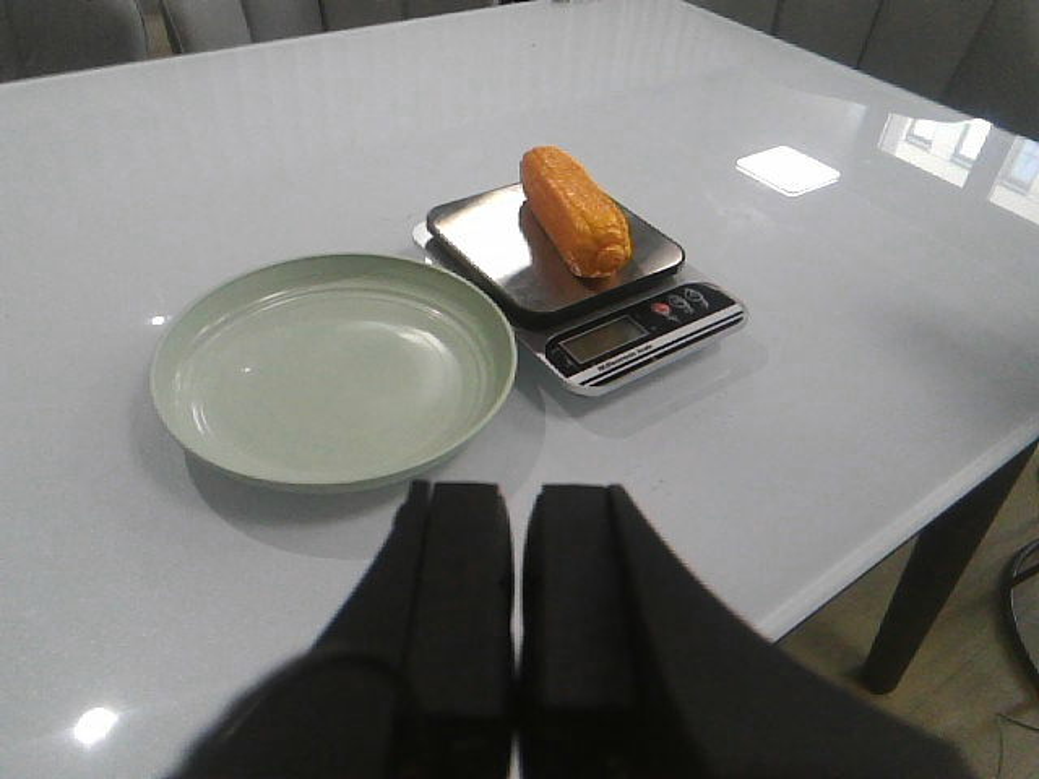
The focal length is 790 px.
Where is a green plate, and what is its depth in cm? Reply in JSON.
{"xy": [336, 372], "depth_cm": 46.2}
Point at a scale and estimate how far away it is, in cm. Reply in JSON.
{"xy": [601, 333], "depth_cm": 47.8}
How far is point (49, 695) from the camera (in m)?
0.320
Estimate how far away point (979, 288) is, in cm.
59.3
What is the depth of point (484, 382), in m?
0.452
